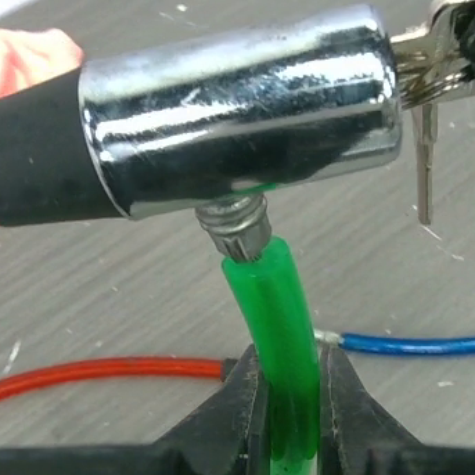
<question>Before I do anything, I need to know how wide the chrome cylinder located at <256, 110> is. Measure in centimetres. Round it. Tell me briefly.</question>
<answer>Roughly 2 cm.</answer>
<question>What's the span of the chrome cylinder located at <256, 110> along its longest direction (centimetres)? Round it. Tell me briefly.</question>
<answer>4 cm end to end.</answer>
